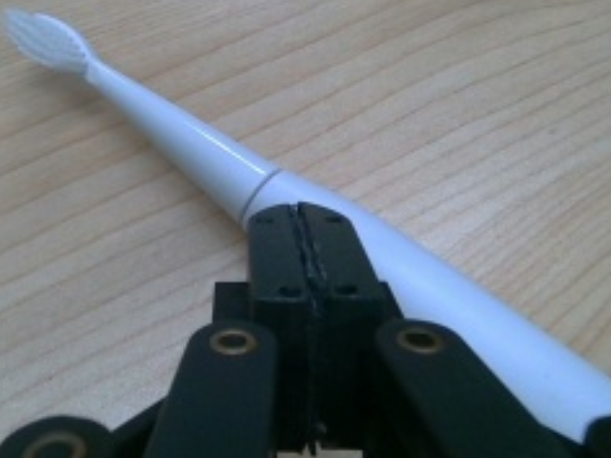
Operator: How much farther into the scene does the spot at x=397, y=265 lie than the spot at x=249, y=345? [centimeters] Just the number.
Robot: 3.0
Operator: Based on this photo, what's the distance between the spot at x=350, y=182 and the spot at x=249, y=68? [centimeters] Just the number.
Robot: 4.5
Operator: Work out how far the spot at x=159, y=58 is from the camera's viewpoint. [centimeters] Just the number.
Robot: 15.7
